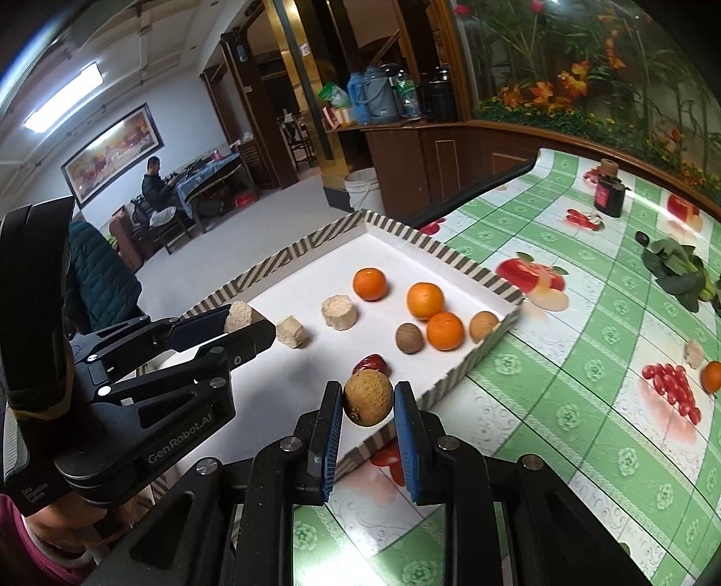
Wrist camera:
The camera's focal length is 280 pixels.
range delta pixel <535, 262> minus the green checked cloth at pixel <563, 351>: 0.079 m
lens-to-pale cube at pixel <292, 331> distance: 0.234 m
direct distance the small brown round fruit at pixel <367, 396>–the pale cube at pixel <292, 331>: 0.139 m
